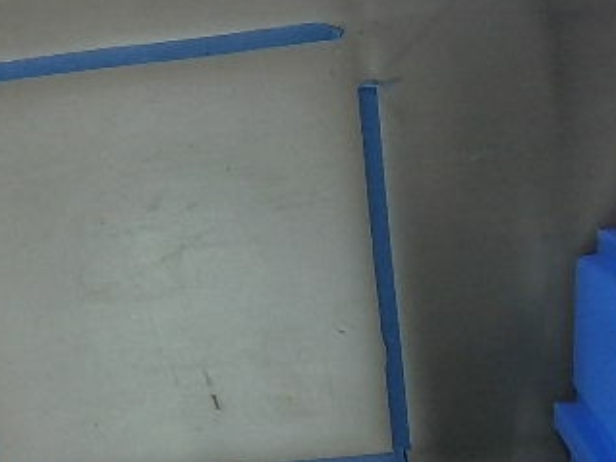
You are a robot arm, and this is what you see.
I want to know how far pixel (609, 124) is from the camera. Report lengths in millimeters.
466
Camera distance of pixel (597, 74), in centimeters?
46.2
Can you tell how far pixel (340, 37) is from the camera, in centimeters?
46.7
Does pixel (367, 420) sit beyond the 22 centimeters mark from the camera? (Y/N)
Y
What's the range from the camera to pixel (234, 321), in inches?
19.4
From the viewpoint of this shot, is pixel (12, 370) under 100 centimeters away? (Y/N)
Y
